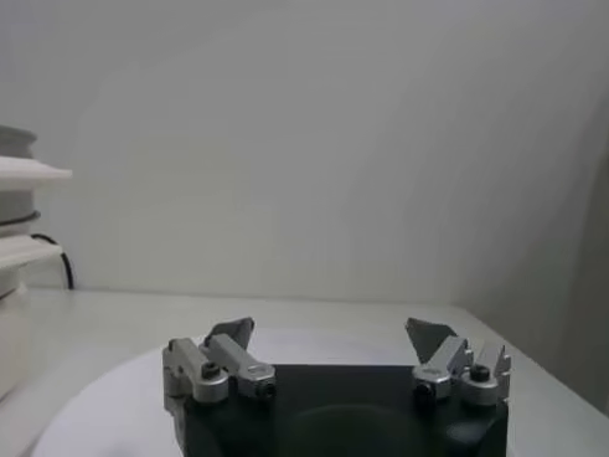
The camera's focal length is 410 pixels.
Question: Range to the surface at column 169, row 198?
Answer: about 24.5 in

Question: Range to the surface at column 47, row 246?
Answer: about 12.5 in

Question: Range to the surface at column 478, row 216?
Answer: about 25.3 in

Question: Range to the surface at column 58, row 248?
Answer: about 12.6 in

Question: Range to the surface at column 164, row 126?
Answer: about 24.1 in

